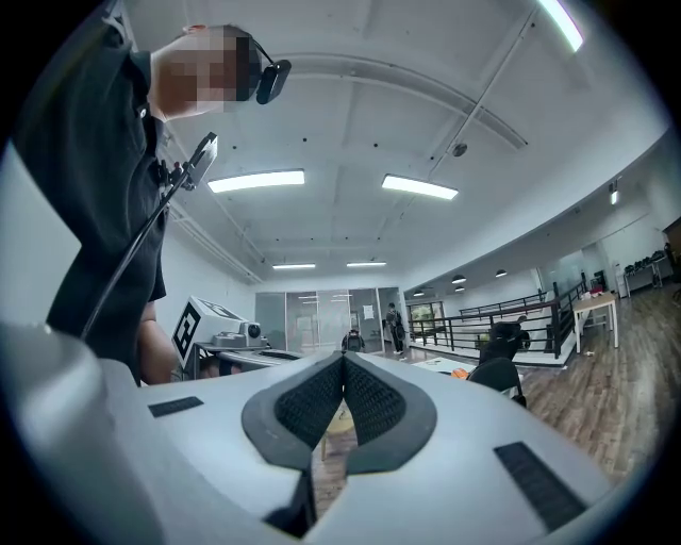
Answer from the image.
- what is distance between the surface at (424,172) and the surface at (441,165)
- 0.34 m.
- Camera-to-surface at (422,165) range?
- 2.38 m.
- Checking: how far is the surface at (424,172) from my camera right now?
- 2.54 m.
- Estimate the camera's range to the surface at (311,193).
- 2.97 m.
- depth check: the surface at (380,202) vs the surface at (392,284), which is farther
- The surface at (392,284).
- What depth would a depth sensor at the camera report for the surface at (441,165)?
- 2.31 m.
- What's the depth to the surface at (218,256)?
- 2.91 m.
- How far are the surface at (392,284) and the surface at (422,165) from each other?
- 4.24 m.
